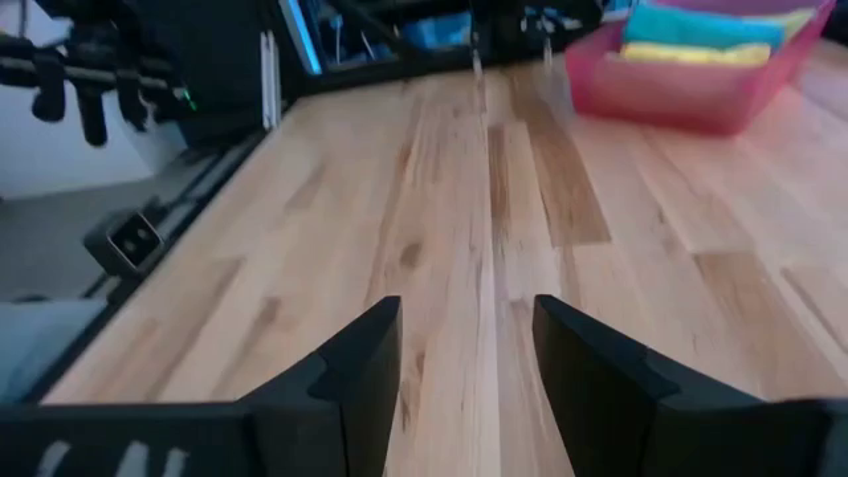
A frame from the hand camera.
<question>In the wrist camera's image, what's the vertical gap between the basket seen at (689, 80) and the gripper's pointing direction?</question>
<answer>0.056 metres up</answer>
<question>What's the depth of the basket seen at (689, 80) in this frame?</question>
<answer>0.385 metres</answer>
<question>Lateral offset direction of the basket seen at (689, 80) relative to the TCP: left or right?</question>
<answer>Right</answer>
